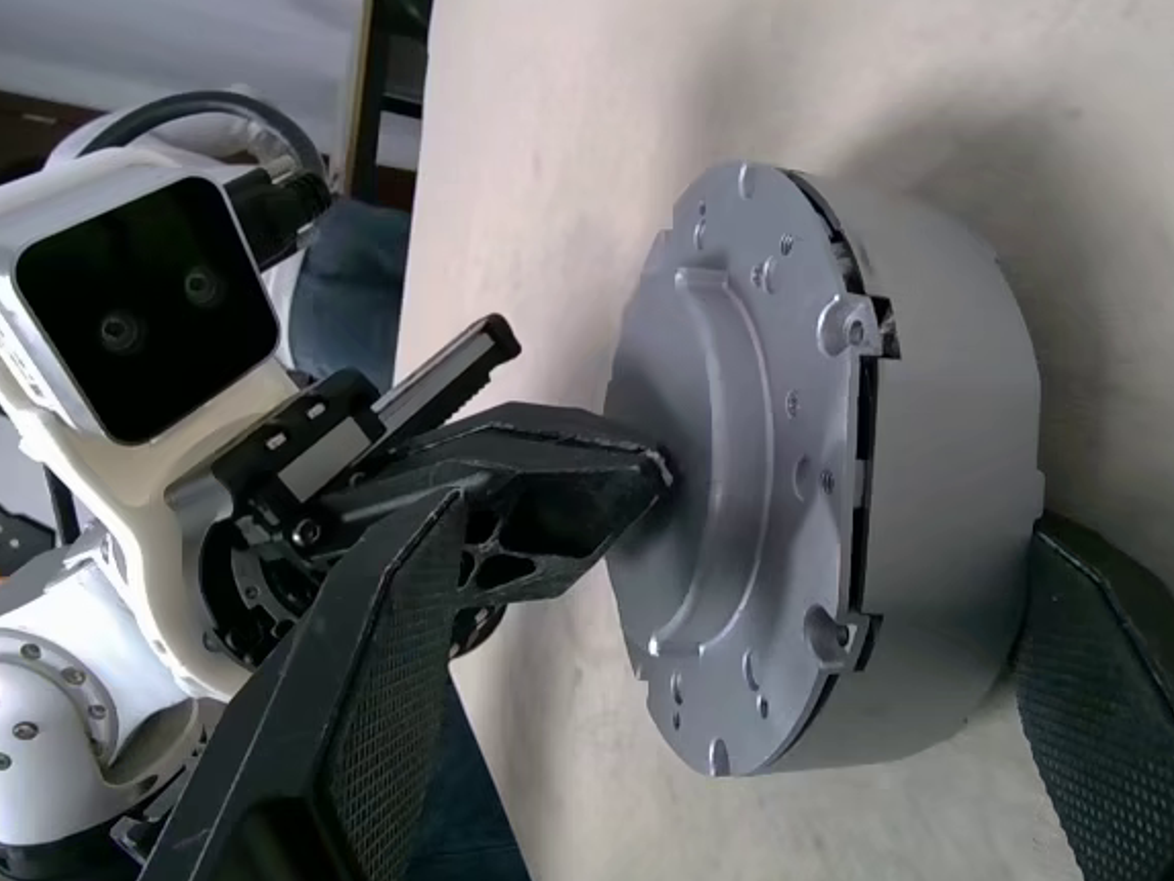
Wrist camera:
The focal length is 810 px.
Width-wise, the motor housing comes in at 0.047 m.
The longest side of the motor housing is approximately 0.070 m.
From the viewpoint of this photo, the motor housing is 0.085 m away.
